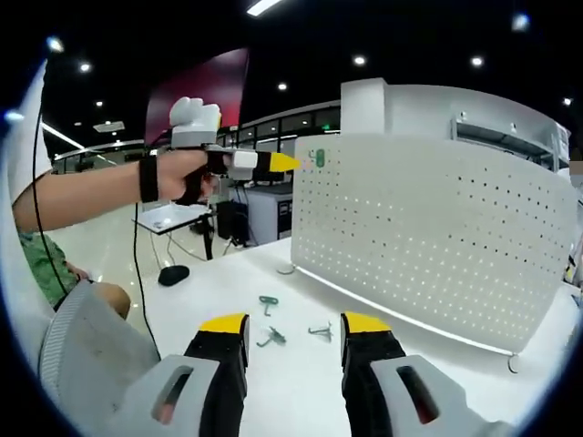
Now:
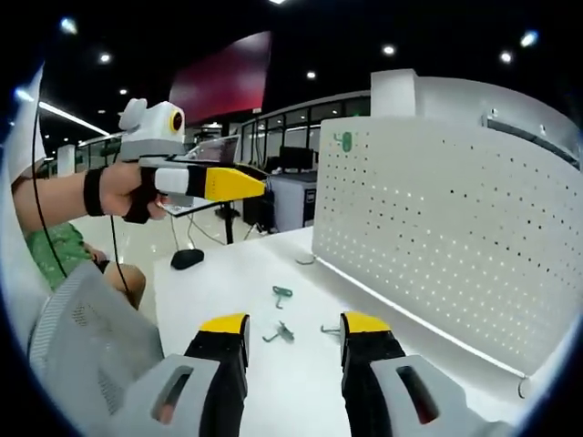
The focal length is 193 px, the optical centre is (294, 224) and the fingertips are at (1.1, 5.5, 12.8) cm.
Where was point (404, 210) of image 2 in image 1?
[376, 218]
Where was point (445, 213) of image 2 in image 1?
[422, 219]
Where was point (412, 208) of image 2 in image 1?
[384, 216]
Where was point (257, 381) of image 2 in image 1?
[253, 384]
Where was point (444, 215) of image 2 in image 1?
[420, 221]
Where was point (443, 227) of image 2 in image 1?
[419, 232]
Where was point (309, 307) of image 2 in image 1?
[295, 312]
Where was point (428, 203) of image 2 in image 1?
[403, 211]
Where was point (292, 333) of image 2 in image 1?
[283, 336]
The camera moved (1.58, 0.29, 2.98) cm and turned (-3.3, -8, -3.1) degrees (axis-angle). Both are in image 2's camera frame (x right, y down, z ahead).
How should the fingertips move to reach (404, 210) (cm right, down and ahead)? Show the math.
Match in image 1: (376, 218)
Lens distortion: too large to triangulate
Depth ≈ 30.5 cm
Right of the camera ≈ 19.7 cm
Down from the camera ≈ -2.5 cm
Offset = (right, down, depth) − fingertips = (19.7, -2.5, 30.5) − (1.1, 5.5, 12.8) = (18.6, -8.0, 17.7) cm
Is that point where the fingertips would close? no
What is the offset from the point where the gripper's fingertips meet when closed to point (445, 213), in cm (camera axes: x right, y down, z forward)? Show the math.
Match in image 1: (422, 219)
Lens distortion: too large to triangulate
Depth ≈ 23.8 cm
Right of the camera ≈ 24.3 cm
Down from the camera ≈ -1.8 cm
Offset = (right, down, depth) − fingertips = (24.3, -1.8, 23.8) − (1.1, 5.5, 12.8) = (23.2, -7.3, 11.0) cm
Is that point where the fingertips would close? no
